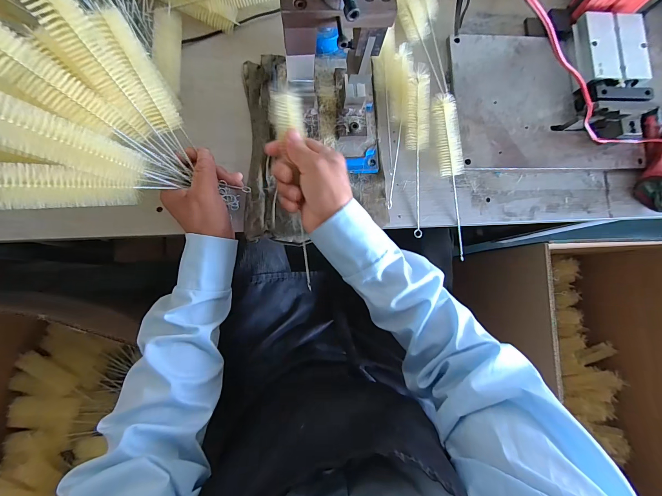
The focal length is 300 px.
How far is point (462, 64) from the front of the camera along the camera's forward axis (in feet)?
1.583

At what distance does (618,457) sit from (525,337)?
20.25 inches

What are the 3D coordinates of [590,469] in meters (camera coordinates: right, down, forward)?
(0.210, 0.179, 0.245)

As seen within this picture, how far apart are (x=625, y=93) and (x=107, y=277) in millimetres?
1403

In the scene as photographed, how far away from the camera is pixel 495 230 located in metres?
1.040

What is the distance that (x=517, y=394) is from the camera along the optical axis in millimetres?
271

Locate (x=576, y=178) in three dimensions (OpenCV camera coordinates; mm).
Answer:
(400, -113, 494)

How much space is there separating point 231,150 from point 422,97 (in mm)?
291

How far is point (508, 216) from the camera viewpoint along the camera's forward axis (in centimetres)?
47.1

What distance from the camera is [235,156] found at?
1.458 ft

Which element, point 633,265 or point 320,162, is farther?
point 633,265

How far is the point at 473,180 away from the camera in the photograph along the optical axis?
470mm

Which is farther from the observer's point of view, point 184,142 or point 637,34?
point 637,34

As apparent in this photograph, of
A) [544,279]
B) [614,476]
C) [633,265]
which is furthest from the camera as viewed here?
[633,265]

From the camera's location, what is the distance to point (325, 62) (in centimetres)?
43.2

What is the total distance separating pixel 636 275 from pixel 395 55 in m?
0.834

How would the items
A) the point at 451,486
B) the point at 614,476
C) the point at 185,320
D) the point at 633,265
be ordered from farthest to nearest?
the point at 633,265, the point at 185,320, the point at 614,476, the point at 451,486

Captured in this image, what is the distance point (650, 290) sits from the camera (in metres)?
0.747

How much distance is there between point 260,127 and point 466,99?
322mm

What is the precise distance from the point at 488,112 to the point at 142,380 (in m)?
0.595

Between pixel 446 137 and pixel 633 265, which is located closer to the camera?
pixel 446 137

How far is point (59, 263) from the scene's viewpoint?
2.918 feet

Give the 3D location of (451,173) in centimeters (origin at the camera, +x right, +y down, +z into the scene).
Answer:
(18.1, -11.2, 45.5)
